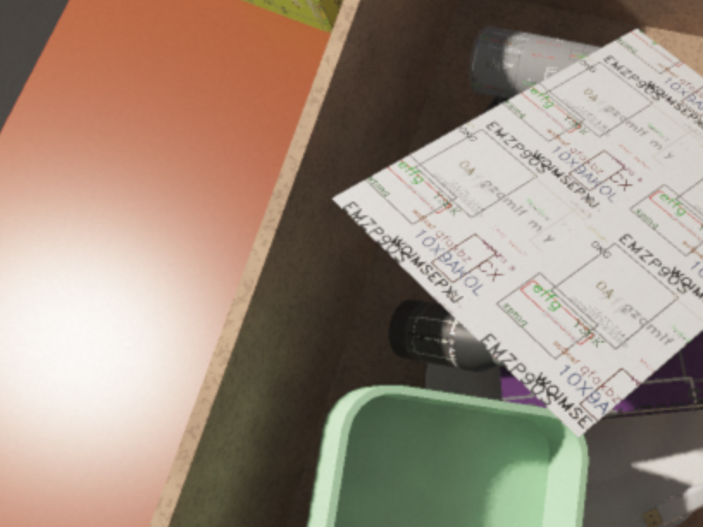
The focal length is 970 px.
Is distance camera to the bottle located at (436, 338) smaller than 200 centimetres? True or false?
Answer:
true
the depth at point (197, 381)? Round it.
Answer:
It's about 82 centimetres away.
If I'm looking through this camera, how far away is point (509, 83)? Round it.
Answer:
Looks like 73 centimetres.
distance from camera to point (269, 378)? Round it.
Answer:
66 centimetres, roughly.
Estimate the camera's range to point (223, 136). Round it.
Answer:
The depth is 89 centimetres.
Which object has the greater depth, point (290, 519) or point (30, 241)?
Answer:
Point (30, 241) lies farther out.
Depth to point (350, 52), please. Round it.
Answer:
65 centimetres from the camera.
